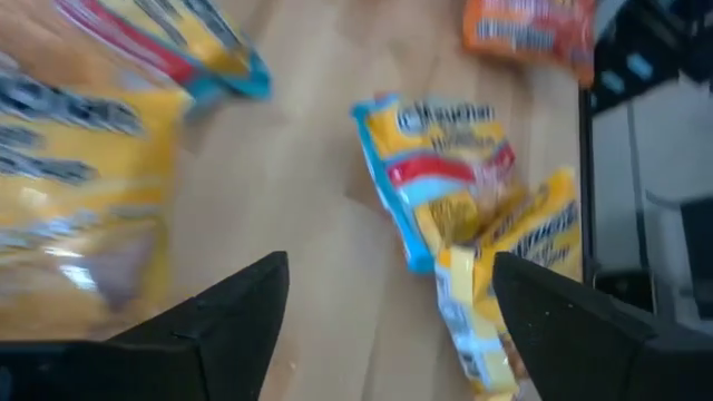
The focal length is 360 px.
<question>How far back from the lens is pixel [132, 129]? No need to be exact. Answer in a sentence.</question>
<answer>Looking through the camera, pixel [132, 129] is about 5 in away.</answer>
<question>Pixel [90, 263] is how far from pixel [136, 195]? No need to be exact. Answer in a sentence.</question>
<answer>The vector from pixel [136, 195] to pixel [90, 263] has a length of 1 in.</answer>
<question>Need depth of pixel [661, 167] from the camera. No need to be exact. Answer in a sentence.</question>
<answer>The depth of pixel [661, 167] is 67 in.</answer>
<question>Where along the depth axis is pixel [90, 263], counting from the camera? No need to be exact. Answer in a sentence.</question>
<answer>Pixel [90, 263] sits 5 in from the camera.</answer>
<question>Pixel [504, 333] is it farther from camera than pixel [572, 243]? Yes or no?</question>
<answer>No.</answer>
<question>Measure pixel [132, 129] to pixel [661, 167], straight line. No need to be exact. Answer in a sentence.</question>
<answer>The straight-line distance between pixel [132, 129] and pixel [661, 167] is 86 in.</answer>
